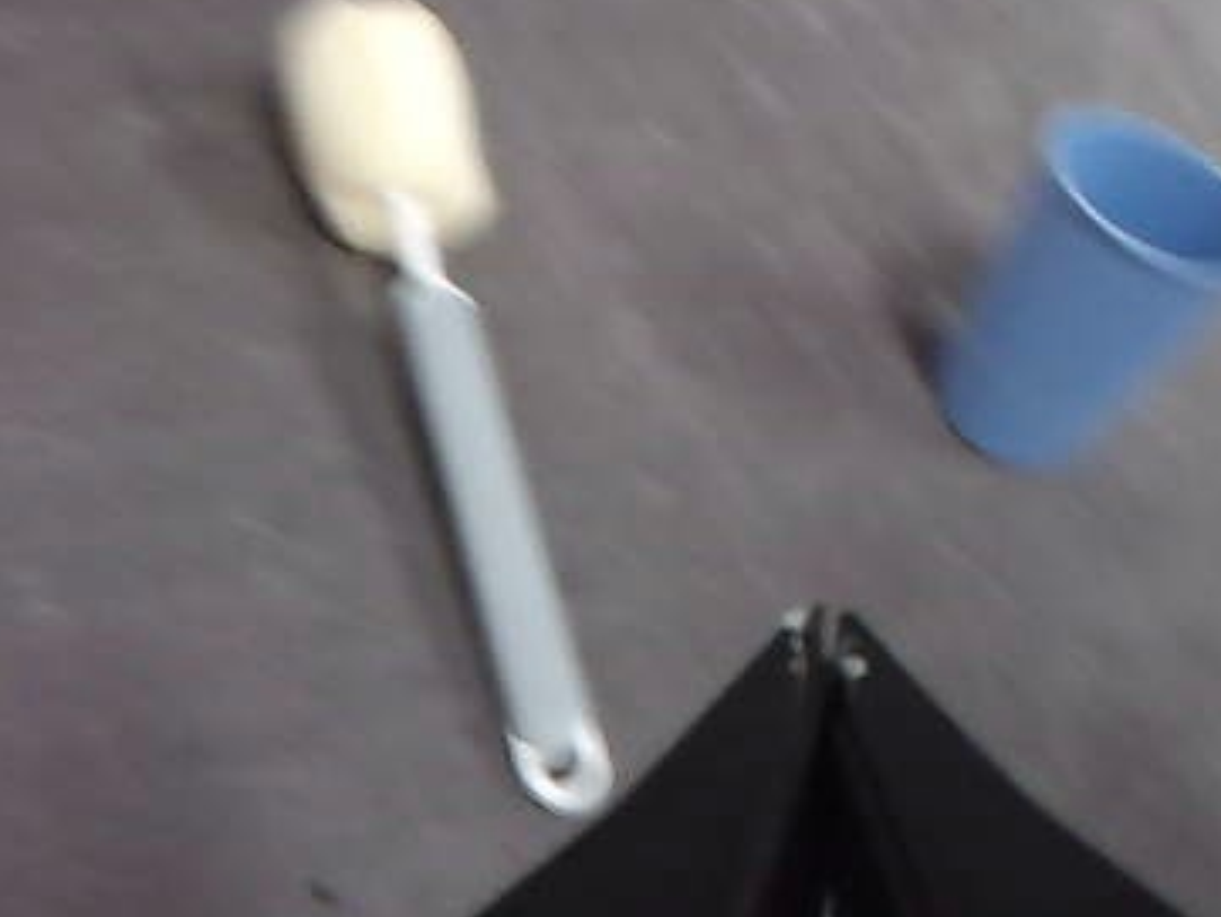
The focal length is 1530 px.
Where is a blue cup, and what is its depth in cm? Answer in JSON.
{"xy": [1161, 272], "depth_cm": 45.4}
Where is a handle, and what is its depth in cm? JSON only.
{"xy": [553, 735], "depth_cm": 37.4}
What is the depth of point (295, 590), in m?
0.383
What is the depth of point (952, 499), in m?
0.506
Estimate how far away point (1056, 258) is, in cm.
46.7
